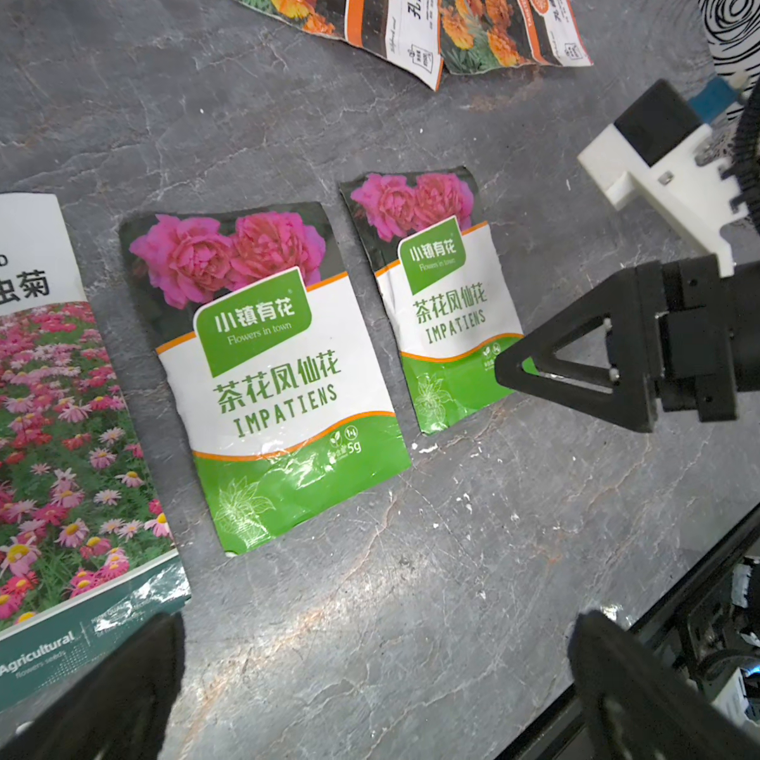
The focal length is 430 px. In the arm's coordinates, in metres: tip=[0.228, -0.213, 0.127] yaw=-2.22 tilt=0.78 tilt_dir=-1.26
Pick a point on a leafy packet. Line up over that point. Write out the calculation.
Leafy packet: pixel (432, 254)
Where the gripper would land: (251, 535)
Error right in the image ≈ 0.106 m
Error up in the image ≈ 0.148 m
Image right, in the arm's axes = (cos(yaw), sin(yaw)) = (cos(-2.22), sin(-2.22)) = (-0.605, -0.797)
Image up, in the arm's axes = (-sin(yaw), cos(yaw)) = (0.797, -0.605)
Move = error right · image right + error up · image up = 0.106 · (-0.605, -0.797) + 0.148 · (0.797, -0.605) = (0.054, -0.174) m
Target = tip + move = (0.228, -0.213) + (0.054, -0.174) = (0.282, -0.387) m
Distance to move = √(0.054² + (-0.174)²) = 0.182 m
Lined up before moving (within 0.02 m)? 0.182 ≥ 0.02, so no
